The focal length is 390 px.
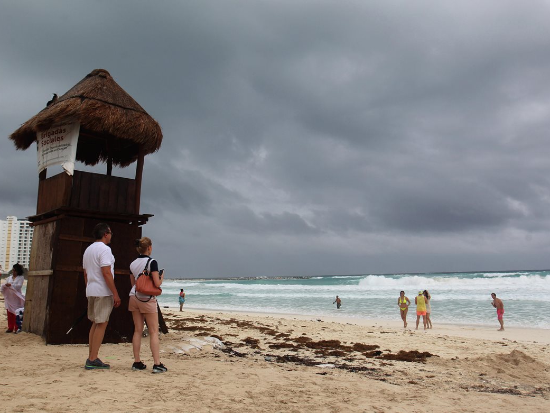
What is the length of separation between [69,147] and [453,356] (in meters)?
9.18

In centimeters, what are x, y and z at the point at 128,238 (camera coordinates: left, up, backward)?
(301, -65, -800)

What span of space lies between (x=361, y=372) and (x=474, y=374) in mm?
2087

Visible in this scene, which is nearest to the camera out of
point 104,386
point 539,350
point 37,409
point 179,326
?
point 37,409

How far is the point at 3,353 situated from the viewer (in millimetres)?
6016

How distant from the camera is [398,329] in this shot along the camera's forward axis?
14988 mm

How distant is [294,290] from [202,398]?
146ft

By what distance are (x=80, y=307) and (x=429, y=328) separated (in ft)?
42.6

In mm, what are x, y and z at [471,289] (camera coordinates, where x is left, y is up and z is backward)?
(-18965, -8042, -38396)

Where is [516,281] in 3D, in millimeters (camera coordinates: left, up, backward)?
(-29057, -8983, -47838)

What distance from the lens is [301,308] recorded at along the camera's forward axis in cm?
2669

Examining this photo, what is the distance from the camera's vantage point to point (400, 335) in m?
12.4

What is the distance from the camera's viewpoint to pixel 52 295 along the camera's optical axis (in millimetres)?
7008

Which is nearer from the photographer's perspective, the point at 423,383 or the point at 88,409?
the point at 88,409

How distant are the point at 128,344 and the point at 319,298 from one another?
91.5 ft

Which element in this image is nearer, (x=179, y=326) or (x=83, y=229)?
(x=83, y=229)

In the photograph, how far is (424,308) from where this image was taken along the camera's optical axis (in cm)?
1493

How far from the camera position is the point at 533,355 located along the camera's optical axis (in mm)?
9275

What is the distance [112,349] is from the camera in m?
6.69

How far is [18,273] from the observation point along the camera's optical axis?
834 centimetres

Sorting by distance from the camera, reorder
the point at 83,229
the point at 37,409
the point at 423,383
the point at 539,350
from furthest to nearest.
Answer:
the point at 539,350 > the point at 83,229 > the point at 423,383 > the point at 37,409

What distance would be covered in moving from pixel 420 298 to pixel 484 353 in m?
5.96

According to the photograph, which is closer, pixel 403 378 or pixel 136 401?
pixel 136 401
